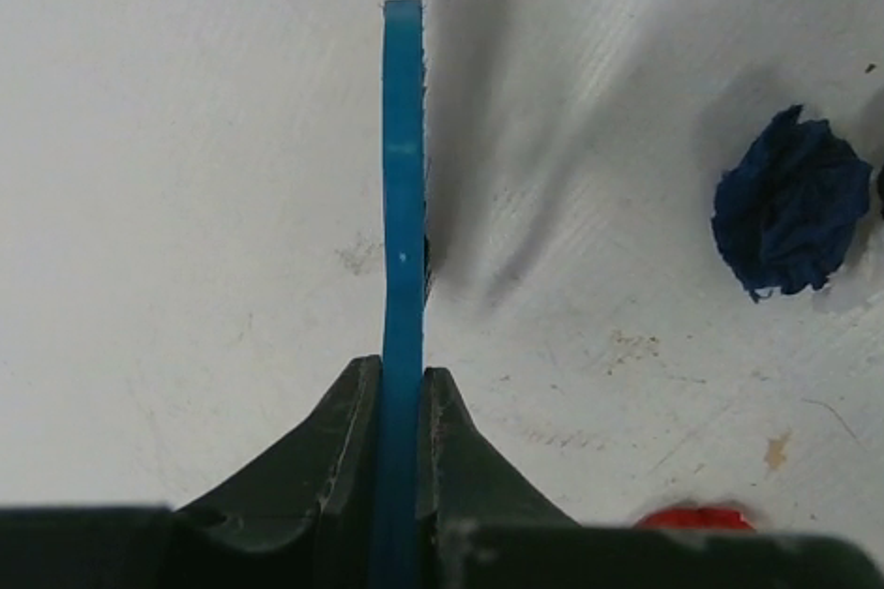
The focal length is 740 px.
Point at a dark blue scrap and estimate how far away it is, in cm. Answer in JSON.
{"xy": [792, 203], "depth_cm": 17.8}
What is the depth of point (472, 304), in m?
0.251
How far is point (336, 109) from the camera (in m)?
0.241
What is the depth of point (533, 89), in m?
0.214
